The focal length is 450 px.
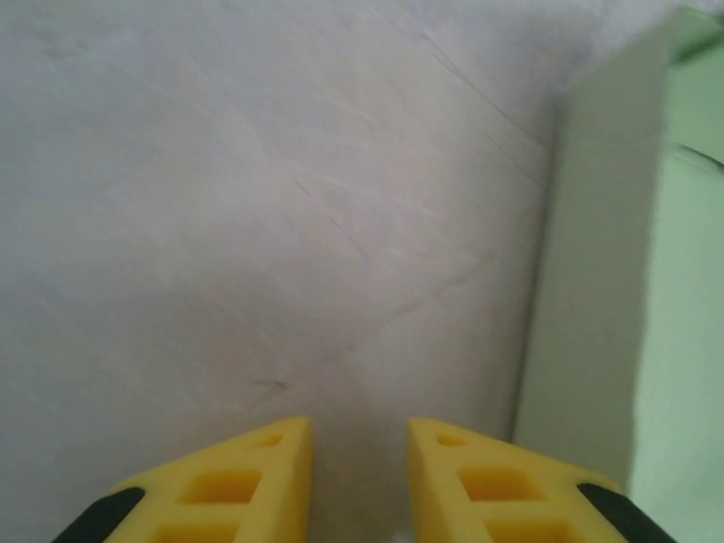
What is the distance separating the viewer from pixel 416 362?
0.10m

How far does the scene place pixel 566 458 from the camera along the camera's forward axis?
9.0 cm

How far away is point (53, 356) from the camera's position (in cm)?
8.2

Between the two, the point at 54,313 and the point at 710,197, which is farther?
the point at 710,197

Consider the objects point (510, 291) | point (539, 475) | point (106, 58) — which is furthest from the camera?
point (510, 291)

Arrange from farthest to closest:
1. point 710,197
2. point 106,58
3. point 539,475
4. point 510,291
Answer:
point 710,197
point 510,291
point 106,58
point 539,475

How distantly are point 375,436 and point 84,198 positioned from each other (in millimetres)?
78

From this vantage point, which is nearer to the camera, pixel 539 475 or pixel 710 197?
pixel 539 475

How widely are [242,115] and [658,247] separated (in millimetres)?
120

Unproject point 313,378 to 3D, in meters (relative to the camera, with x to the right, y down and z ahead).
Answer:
(-0.009, 0.023, 0.096)

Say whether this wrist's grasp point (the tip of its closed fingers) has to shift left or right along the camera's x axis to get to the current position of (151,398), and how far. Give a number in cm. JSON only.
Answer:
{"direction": "left", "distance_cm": 4.1}

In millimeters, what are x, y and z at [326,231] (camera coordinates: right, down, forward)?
(-7, -9, 100)

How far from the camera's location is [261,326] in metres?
0.09

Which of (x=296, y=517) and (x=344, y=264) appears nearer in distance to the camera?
(x=296, y=517)

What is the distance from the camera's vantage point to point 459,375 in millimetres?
107

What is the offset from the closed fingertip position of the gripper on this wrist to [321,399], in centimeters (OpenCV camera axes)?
(-0.8, -0.8, 0.4)

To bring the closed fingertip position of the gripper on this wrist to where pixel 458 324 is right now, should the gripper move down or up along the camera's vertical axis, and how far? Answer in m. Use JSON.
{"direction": "up", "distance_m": 0.023}

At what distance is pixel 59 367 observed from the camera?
0.269 ft

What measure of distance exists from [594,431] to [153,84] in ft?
0.37

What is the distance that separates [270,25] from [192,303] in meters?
0.07

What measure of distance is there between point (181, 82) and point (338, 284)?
0.179 feet

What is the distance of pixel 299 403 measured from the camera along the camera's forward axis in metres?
0.10

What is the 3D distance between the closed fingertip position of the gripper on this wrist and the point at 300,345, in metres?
0.02

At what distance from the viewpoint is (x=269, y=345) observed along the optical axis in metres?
0.09

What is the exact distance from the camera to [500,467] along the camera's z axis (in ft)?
0.23

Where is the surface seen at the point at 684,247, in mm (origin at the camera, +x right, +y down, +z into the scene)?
(98, -8, 131)

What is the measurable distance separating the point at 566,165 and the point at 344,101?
5.8cm
